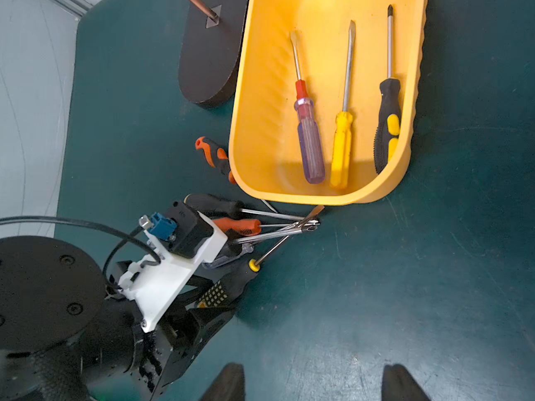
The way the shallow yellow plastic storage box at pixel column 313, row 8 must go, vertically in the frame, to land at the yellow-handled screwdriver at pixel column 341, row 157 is down.
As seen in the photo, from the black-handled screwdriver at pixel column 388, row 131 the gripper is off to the left.
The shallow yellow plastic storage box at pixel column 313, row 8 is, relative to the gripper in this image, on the right.
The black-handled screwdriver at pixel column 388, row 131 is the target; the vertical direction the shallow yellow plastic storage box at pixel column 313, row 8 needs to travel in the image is down.
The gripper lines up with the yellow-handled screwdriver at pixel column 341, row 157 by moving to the right.
